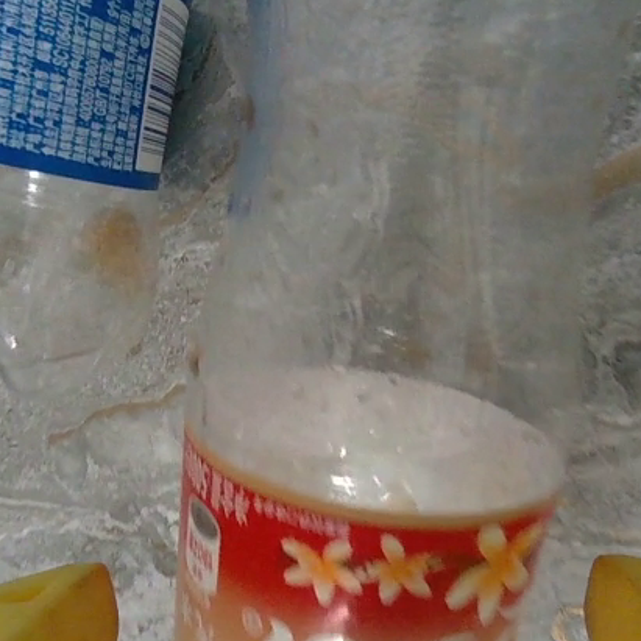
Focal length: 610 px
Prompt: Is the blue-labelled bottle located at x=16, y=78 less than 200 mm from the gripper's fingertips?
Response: Yes.

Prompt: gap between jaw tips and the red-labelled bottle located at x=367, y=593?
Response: Around 1.7 cm.

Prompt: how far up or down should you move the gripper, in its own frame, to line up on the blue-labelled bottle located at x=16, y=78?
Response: Up by 7.1 cm.

